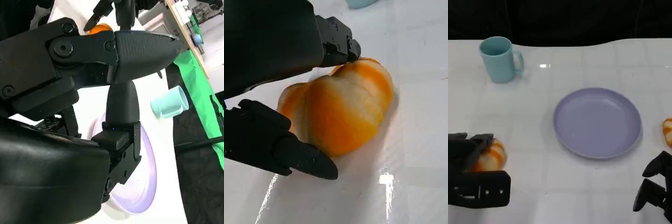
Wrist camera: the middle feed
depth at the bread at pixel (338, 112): 12.8 centimeters
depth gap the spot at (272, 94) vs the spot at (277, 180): 8.7 centimeters
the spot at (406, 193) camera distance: 11.7 centimeters
